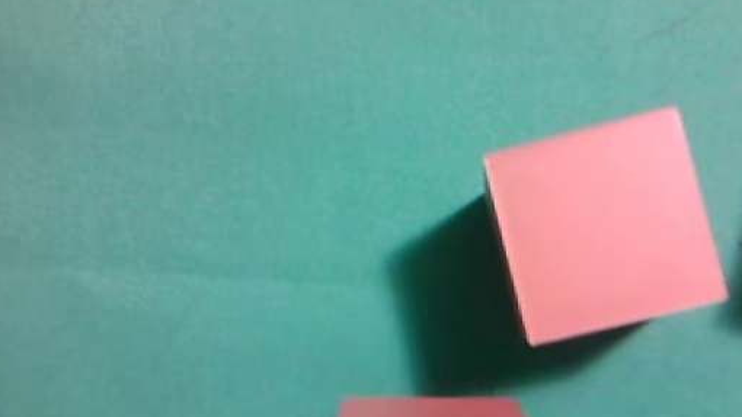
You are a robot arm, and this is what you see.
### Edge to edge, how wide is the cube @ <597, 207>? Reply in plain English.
That'd be about 31 mm.

